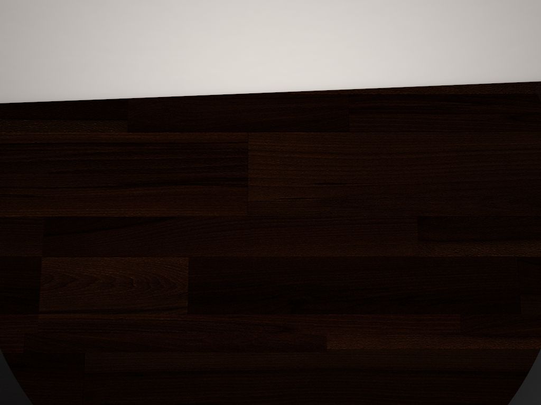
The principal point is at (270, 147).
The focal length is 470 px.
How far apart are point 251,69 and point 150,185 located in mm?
218

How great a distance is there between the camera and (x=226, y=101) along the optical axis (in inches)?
19.1

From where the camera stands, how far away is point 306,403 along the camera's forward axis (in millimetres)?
451

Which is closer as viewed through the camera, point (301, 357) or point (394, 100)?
point (301, 357)

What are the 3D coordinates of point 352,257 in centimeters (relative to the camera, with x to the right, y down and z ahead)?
(8, 11, 47)

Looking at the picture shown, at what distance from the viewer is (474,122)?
0.48m

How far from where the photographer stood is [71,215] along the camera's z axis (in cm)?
47

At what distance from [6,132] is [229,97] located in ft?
0.76

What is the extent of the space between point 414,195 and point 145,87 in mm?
288

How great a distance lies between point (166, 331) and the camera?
46cm

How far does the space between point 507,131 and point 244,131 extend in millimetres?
273

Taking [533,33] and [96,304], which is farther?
[96,304]

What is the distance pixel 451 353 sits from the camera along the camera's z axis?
46cm

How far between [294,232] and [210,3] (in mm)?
308

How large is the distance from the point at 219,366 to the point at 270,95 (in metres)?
0.27

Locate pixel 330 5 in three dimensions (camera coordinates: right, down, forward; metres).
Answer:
(0.03, -0.06, 0.21)

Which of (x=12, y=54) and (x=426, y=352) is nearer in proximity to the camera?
(x=12, y=54)

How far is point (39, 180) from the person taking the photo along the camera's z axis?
1.56 ft

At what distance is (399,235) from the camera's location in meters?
0.47

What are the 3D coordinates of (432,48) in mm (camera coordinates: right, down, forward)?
(98, -59, 281)

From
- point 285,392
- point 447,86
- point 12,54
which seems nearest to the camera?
point 12,54

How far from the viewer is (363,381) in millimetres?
453

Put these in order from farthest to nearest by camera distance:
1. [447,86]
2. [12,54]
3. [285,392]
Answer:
[447,86]
[285,392]
[12,54]
